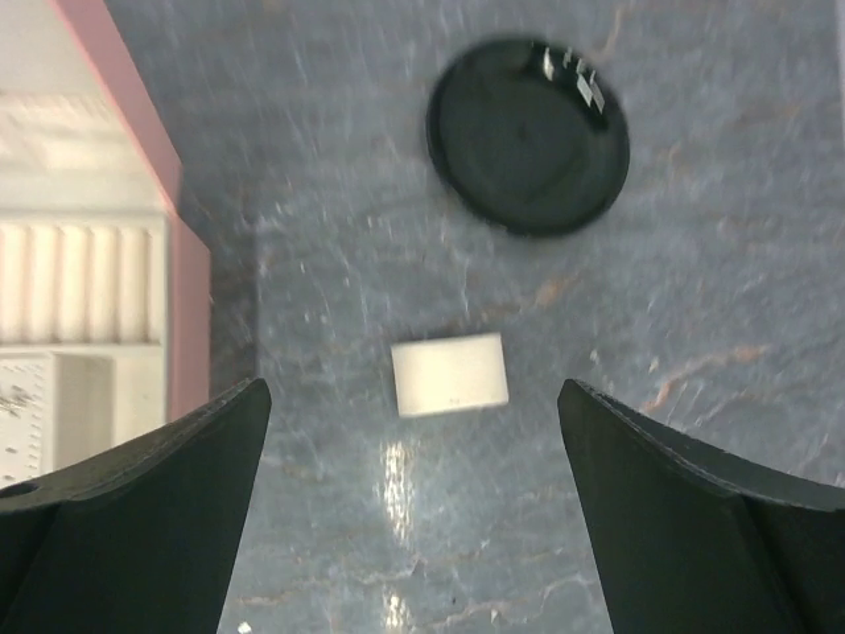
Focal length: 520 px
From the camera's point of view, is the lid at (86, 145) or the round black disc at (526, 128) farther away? round black disc
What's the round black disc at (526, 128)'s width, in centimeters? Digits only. 14.7
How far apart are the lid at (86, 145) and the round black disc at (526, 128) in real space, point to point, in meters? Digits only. 0.276
